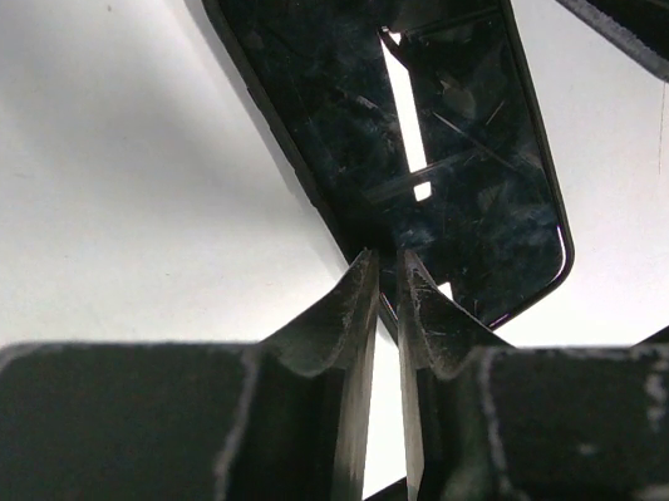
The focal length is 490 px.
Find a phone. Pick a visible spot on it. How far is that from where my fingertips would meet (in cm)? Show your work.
Where the fingertips would meet: pixel (382, 253), depth ≈ 14.9 cm
Phone: pixel (364, 24), depth ≈ 12.7 cm
Ahead = object depth - fingertip depth = 12.7 - 14.9 = -2.2 cm
Right of the fingertips ≈ -0.4 cm
Down from the fingertips ≈ -6.2 cm
Distance = sqrt(ahead^2 + right^2 + down^2) = sqrt((-2.2)^2 + (-0.4)^2 + (-6.2)^2) = 6.6 cm
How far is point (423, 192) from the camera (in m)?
0.15
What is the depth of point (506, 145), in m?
0.16
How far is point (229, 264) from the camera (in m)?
0.15
